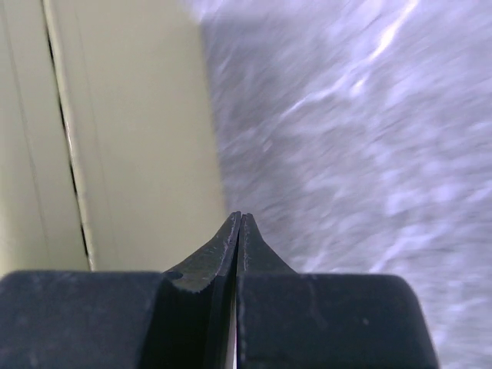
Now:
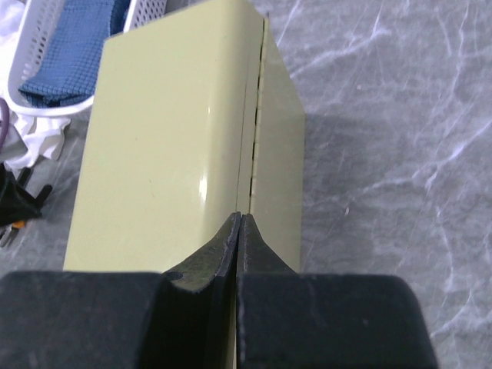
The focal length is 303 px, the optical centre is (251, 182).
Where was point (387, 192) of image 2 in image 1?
[310, 112]
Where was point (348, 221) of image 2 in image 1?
[271, 159]
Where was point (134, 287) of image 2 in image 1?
on the gripper
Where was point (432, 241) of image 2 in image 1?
[369, 162]
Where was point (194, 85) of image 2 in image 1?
out of view
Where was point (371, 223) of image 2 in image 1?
[297, 155]
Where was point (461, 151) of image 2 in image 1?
[390, 40]
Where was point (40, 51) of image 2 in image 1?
out of view
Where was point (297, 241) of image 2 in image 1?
[215, 198]
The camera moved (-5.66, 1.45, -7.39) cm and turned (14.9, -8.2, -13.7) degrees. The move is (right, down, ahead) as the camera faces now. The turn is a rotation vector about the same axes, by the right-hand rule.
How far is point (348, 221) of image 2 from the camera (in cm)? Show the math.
Match in image 1: (271, 159)
Lens distortion: small
Corrected for the turn = (271, 159) rotated by (-14.9, 8.2, 13.7) degrees = (311, 249)
Disparity in x = 311 - 348 = -37 px
Pixels from centre = 311 - 251 = 60 px
Depth = (focal length * move right - pixels from centre * move ahead) / disparity = (303 * (-5.66) - 60 * (-7.39)) / (-37) = (-1714.98 - (-443.4)) / (-37) = -1271.58 / (-37) = 34.4 cm
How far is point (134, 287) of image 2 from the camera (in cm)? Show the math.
Match in image 1: it moves with the camera, so can't triangulate
Depth by eye: about 3.3 cm
